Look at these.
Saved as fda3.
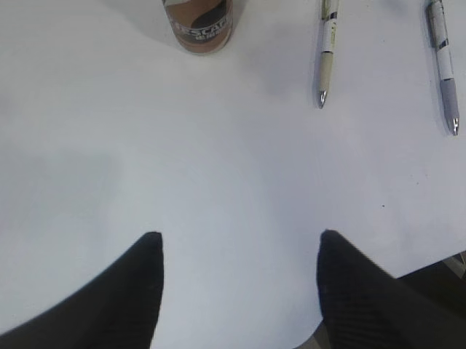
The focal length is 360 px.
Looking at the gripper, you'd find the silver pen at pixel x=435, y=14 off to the right in this shot.
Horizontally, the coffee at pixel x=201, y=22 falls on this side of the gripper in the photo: left
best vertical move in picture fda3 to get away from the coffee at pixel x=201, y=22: down
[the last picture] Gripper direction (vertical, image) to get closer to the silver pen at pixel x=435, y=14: up.
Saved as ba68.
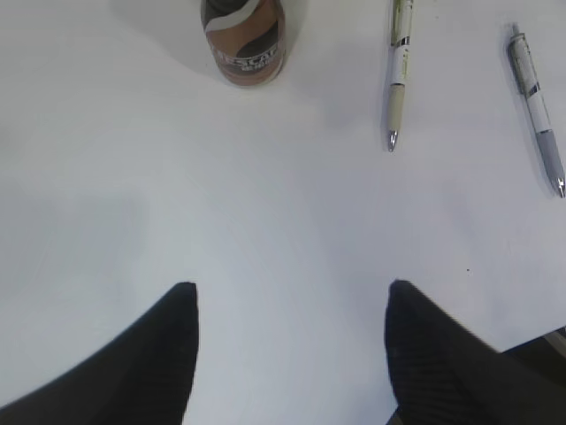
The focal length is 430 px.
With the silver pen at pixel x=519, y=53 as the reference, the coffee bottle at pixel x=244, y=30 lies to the left in the picture.
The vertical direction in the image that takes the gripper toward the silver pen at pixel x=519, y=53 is up.
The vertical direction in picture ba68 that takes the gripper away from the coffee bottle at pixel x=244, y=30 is down.
